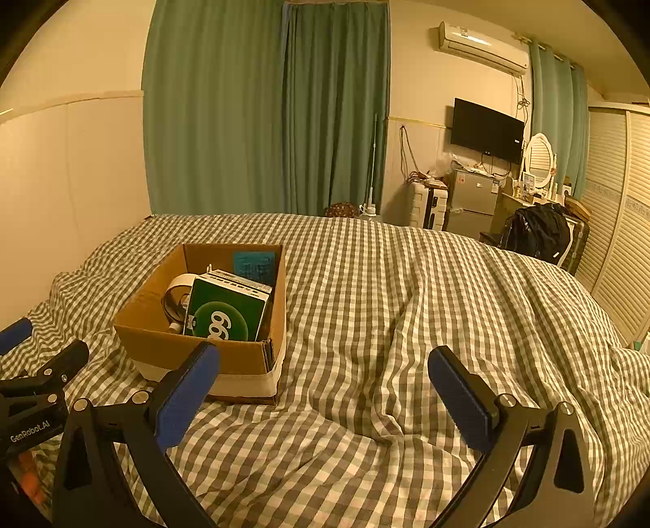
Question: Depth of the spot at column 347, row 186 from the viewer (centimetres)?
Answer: 231.9 cm.

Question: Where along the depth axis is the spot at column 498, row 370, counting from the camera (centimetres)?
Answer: 25.4 cm.

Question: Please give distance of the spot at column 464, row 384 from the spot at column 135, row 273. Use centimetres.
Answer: 61.8 cm.

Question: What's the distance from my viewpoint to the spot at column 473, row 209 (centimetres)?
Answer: 166.3 cm.

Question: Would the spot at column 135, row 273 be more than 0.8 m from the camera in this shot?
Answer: No.

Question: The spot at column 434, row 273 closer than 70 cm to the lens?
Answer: Yes.

